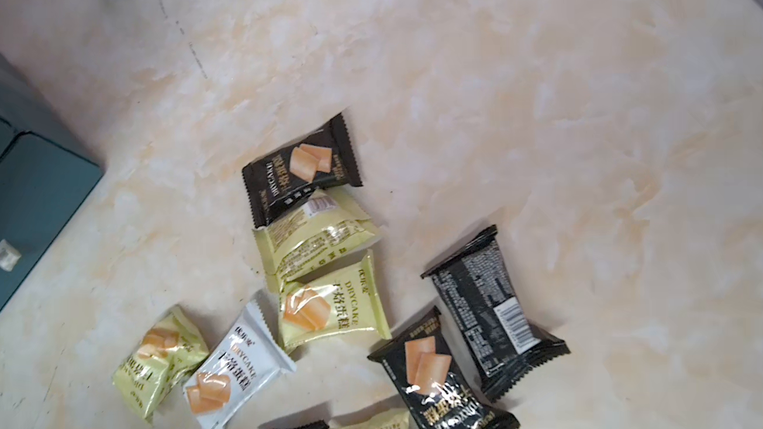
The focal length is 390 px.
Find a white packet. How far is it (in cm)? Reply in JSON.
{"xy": [247, 357], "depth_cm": 27.2}
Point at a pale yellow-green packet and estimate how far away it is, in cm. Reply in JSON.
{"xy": [169, 355], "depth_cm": 27.9}
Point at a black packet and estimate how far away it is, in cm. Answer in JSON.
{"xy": [513, 345], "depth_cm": 22.2}
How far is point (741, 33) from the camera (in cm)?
24.1
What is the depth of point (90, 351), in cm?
32.8
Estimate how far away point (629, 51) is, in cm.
25.7
